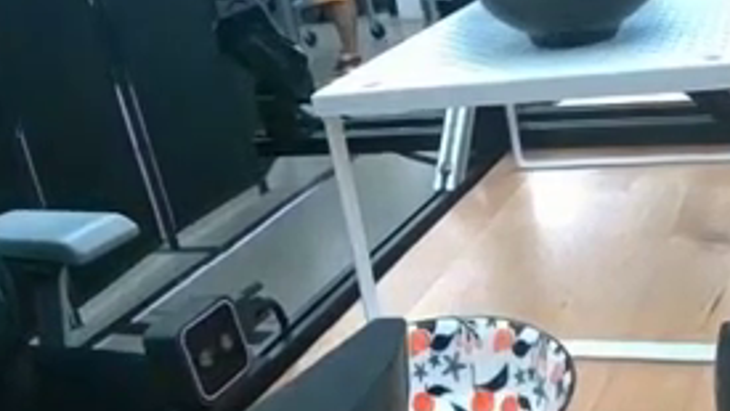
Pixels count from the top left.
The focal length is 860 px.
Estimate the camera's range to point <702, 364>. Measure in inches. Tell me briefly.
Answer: Estimated at 16.8 in.
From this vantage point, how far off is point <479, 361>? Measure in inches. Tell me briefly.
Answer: Roughly 15.7 in from the viewpoint.
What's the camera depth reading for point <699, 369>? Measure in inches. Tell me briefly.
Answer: Roughly 16.7 in from the viewpoint.
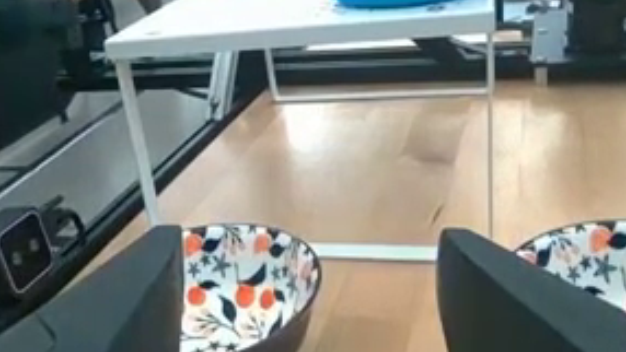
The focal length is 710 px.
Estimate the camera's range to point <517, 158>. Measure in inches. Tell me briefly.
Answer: Estimated at 23.3 in.
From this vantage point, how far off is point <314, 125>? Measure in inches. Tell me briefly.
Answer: Roughly 28.3 in from the viewpoint.
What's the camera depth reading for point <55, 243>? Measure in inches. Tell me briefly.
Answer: Roughly 19.0 in from the viewpoint.
